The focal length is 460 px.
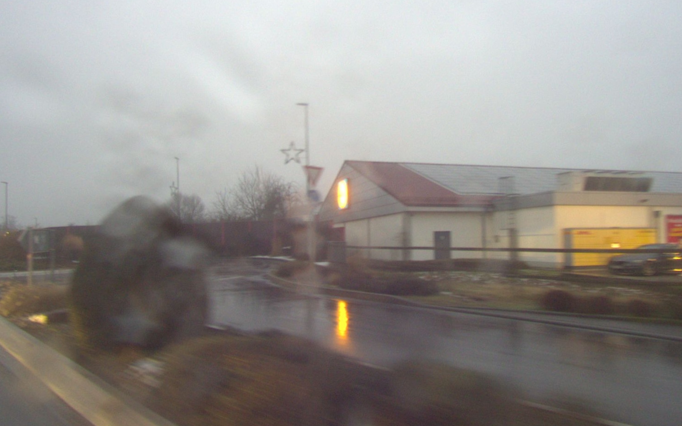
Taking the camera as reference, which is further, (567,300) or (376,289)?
(376,289)

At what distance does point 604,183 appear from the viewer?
2648 centimetres

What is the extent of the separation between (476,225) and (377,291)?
19.0 m

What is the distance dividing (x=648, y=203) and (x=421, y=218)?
12304 millimetres

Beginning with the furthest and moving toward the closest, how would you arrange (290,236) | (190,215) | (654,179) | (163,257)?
(290,236) → (654,179) → (190,215) → (163,257)

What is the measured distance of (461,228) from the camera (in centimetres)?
2875

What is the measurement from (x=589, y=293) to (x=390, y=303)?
14.9 feet

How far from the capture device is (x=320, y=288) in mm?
12508

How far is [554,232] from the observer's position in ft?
79.0

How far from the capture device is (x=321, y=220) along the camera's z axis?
2457 centimetres

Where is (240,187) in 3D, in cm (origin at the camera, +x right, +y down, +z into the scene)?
(-1506, -368, 6910)

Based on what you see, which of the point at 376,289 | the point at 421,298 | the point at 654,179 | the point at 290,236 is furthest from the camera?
the point at 290,236

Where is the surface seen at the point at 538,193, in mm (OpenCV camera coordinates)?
(10700, -1024, 25144)

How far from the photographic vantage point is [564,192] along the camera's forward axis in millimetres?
23958

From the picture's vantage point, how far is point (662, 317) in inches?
309

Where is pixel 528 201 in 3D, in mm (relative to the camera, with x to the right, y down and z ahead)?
(10487, -612, 25846)

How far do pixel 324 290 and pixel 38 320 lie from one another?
6451mm

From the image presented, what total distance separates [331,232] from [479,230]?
9.31 metres

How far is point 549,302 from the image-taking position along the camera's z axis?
9.17 metres

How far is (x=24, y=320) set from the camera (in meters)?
7.57

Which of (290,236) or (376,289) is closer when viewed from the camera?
(376,289)

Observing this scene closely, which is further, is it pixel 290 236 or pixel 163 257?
pixel 290 236

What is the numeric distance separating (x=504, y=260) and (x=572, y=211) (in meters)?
5.25
